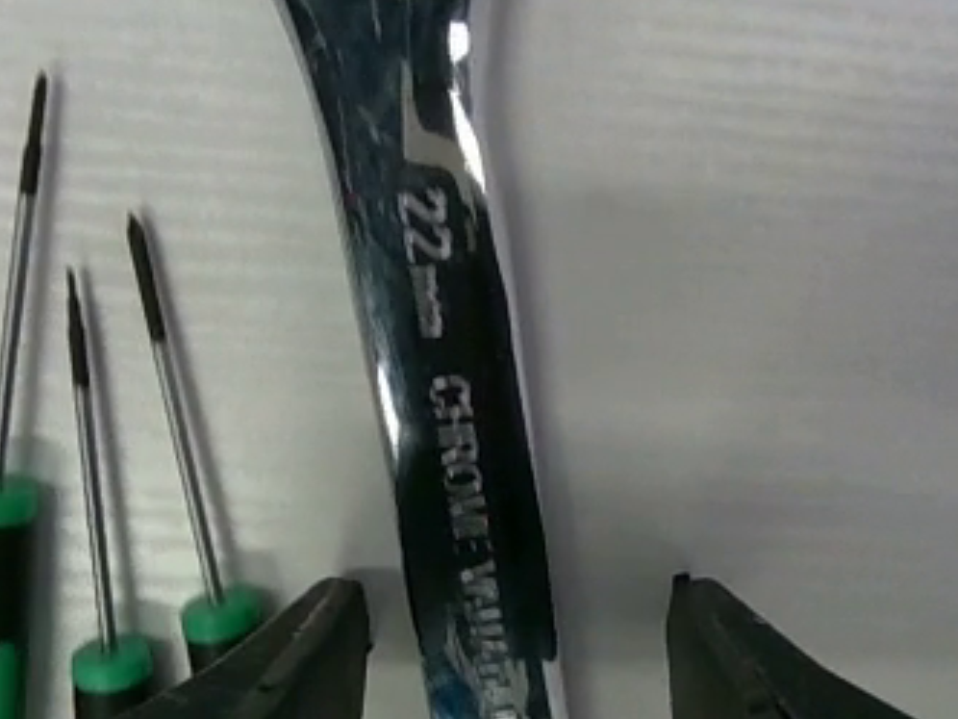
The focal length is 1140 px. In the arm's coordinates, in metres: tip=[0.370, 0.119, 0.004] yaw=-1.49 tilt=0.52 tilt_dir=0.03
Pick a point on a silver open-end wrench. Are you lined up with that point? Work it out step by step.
Silver open-end wrench: pixel (451, 420)
Spot straight below the gripper: (512, 602)
Offset right in the image ≈ -0.007 m
Offset up in the image ≈ 0.027 m
Image right, in the arm's axes = (cos(yaw), sin(yaw)) = (cos(-1.49), sin(-1.49)) = (0.081, -0.997)
Image up, in the arm's axes = (-sin(yaw), cos(yaw)) = (0.997, 0.081)
Move = offset right × image right + offset up × image up = -0.007 × (0.081, -0.997) + 0.027 × (0.997, 0.081) = (0.026, 0.009) m
Goal = tip + move = (0.370, 0.119) + (0.026, 0.009) = (0.396, 0.128) m
Distance to move = √(0.026² + 0.009²) = 0.028 m
Lined up (within 0.02 m)? 0.028 ≥ 0.02, so no
